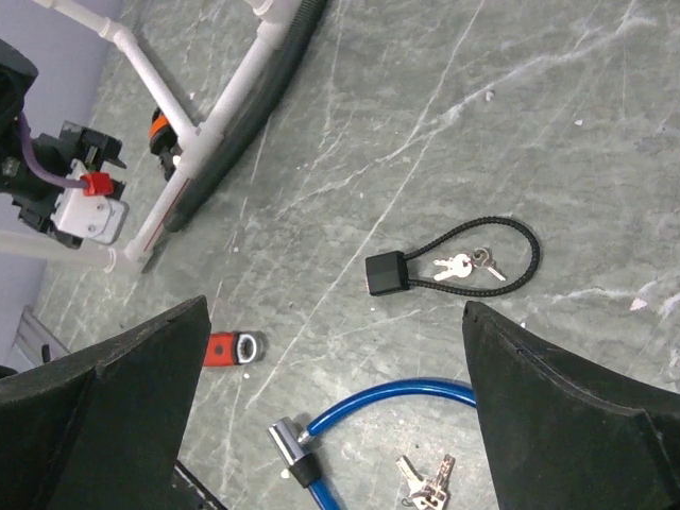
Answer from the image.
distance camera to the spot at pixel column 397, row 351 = 38.7 centimetres.
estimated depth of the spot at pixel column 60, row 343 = 77.6 centimetres.
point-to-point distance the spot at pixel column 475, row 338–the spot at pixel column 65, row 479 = 10.0 centimetres.
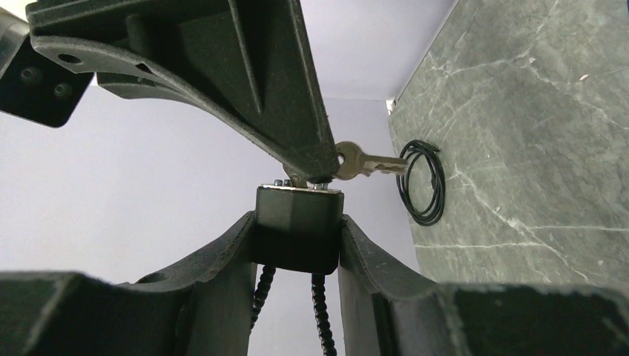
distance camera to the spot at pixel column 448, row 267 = 55.9 centimetres.
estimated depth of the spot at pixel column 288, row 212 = 12.2 centimetres.
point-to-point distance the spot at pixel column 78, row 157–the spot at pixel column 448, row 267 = 74.1 centimetres.
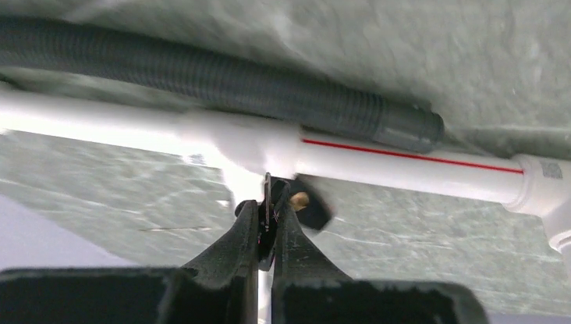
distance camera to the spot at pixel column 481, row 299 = 40.5 centimetres.
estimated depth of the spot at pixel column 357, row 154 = 18.7 centimetres.
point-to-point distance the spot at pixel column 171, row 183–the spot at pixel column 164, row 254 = 21.1 centimetres.
